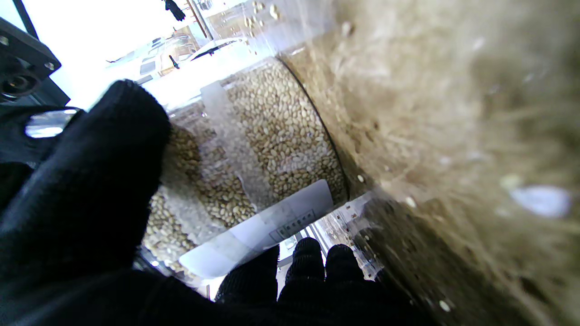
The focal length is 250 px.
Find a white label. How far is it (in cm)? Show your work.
Pixel: (272, 222)
Edges: (190, 271), (330, 194)
Span in the image = sqrt((330 - 190)**2 + (271 - 194)**2) = 160 px
True span ~ 5.8 cm
Distance = focal length * true span / span in the image = 250 * 5.8 / 160 = 9.1 cm
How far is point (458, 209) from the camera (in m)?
0.044
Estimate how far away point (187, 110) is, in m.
0.087
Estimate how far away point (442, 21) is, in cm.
3.0
